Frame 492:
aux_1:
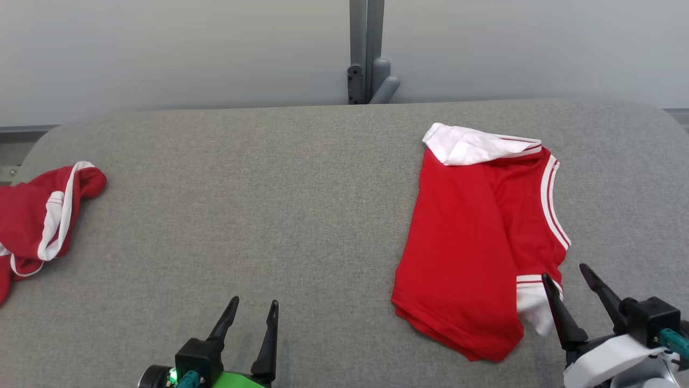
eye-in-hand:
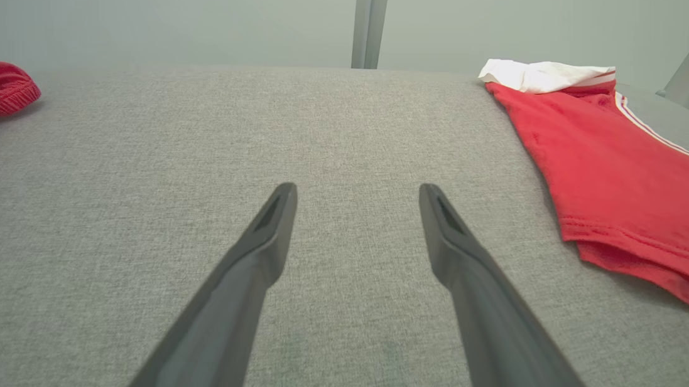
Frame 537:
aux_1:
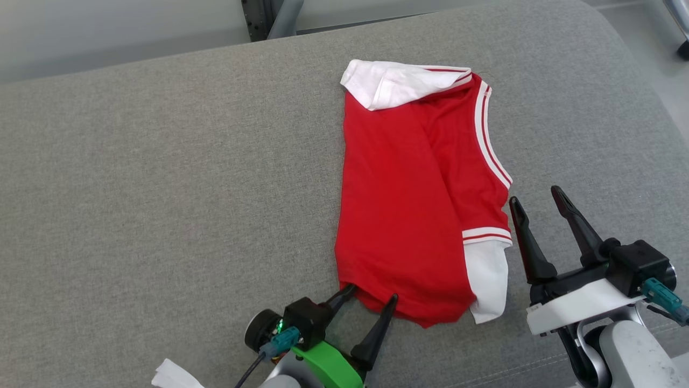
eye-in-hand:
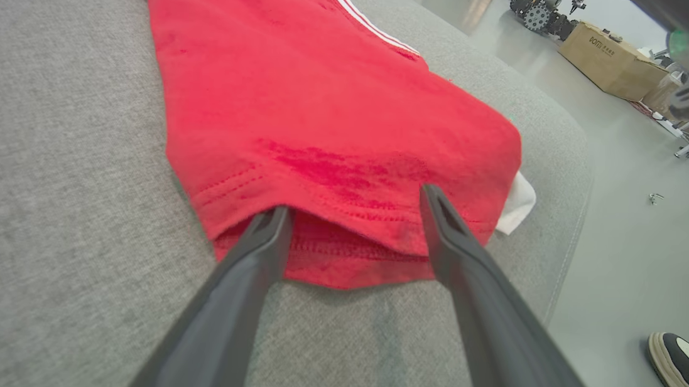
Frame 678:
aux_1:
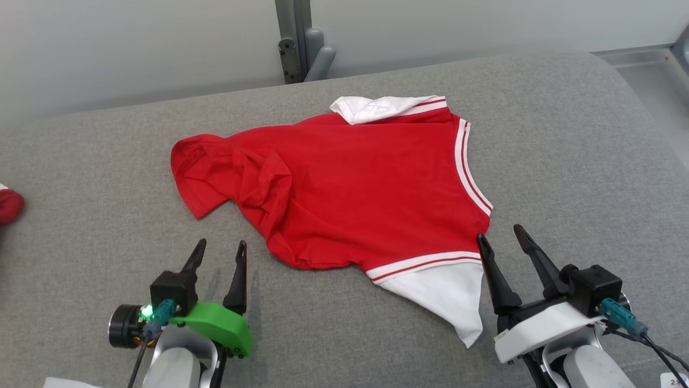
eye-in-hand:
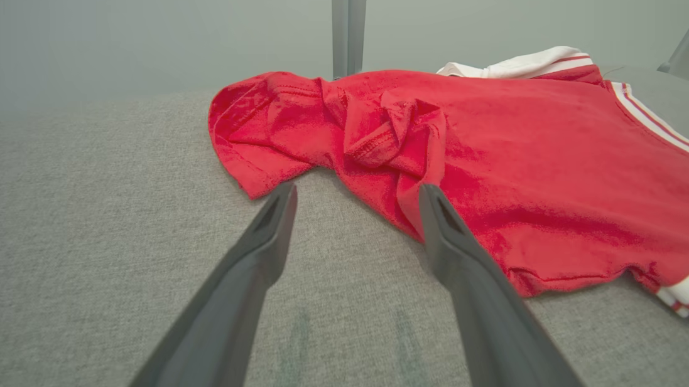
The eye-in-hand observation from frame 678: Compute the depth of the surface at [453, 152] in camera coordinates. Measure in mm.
199
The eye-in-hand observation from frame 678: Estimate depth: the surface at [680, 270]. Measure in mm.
148
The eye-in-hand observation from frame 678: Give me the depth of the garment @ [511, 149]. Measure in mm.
205
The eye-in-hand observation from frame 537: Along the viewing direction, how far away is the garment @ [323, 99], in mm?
143
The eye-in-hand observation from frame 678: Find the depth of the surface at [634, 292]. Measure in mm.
160
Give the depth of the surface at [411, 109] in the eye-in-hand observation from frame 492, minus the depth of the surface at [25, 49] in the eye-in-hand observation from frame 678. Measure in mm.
-138
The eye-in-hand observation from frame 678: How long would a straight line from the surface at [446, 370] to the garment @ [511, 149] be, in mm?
145
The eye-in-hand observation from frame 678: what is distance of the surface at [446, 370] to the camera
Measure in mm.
133
